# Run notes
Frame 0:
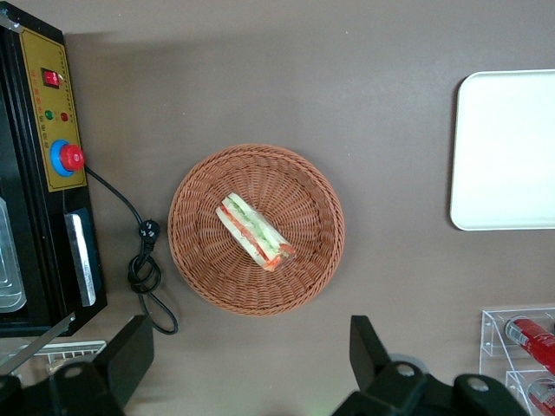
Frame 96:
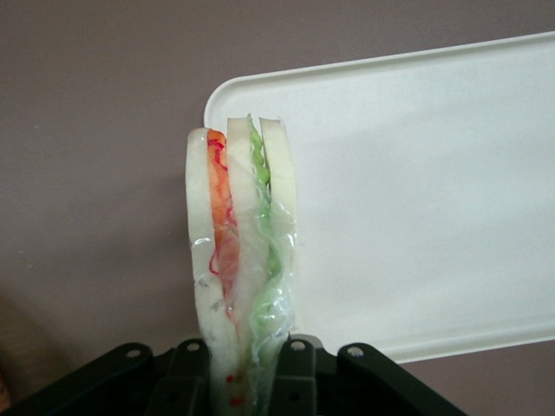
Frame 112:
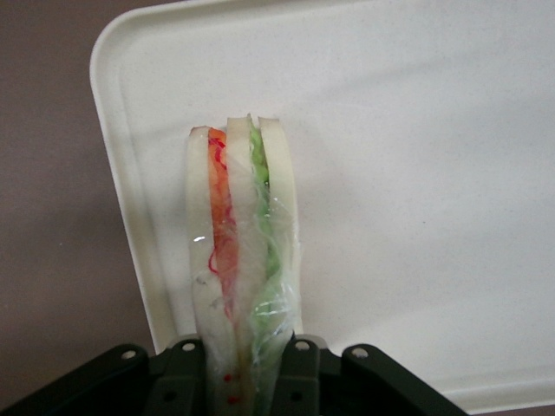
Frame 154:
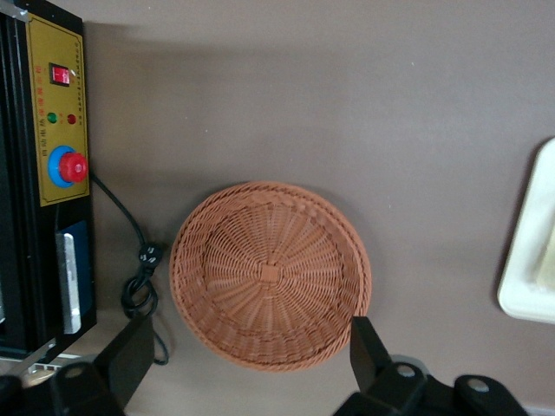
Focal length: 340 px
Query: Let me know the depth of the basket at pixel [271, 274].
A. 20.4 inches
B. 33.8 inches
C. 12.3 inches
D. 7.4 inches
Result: A
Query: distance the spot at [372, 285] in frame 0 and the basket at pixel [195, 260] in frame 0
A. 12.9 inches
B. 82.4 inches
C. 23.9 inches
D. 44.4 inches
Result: A
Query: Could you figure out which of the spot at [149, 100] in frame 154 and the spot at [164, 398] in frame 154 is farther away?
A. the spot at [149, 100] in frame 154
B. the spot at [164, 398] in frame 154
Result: B
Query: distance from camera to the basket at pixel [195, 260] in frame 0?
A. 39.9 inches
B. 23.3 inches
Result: B
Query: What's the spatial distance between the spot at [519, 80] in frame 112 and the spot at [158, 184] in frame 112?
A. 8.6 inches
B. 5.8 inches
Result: A
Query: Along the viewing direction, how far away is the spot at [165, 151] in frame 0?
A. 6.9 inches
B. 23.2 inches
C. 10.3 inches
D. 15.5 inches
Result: B
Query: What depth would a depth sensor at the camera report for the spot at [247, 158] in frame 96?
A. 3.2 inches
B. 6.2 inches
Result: B
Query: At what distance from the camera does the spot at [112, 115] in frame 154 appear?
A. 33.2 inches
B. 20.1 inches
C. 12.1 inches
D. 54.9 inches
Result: B
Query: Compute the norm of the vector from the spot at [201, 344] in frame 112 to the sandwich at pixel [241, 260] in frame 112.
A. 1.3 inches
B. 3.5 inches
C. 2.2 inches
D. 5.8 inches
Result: A
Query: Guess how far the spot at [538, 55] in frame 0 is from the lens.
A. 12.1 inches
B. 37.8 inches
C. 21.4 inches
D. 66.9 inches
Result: C
